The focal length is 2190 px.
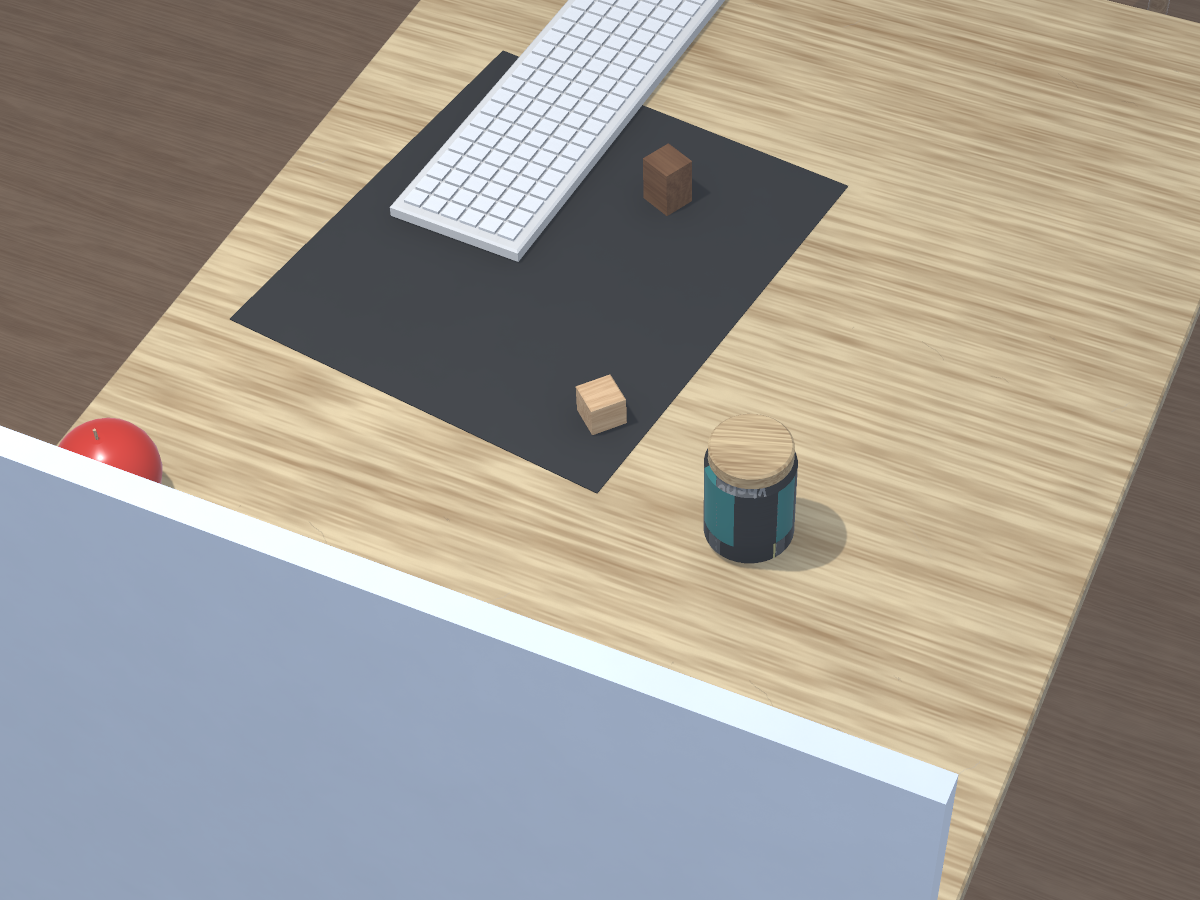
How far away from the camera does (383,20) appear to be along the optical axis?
3.19 metres

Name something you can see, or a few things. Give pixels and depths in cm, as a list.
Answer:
- jar [750,488]: 160.7 cm
- cube [601,404]: 174.7 cm

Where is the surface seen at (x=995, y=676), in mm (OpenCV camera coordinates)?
(289, 165, 1603)

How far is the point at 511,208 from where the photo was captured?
1918 mm

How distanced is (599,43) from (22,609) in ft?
2.85

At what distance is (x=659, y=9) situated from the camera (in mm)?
2092

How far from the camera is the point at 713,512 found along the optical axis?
1647 millimetres

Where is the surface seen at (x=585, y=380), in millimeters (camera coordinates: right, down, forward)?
(-12, -57, 1805)

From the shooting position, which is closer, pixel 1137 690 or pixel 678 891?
pixel 678 891

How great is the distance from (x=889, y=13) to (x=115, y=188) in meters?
1.27

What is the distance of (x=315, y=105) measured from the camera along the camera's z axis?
306.9 cm

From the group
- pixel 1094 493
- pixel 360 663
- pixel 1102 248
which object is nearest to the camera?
pixel 360 663

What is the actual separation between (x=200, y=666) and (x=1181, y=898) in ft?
4.01

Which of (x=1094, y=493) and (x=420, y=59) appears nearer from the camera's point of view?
(x=1094, y=493)

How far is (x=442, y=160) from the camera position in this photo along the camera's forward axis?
196.2 cm

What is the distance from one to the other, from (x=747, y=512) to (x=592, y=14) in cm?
66.6

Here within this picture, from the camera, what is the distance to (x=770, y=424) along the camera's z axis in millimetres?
1631

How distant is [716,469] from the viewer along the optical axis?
5.288ft
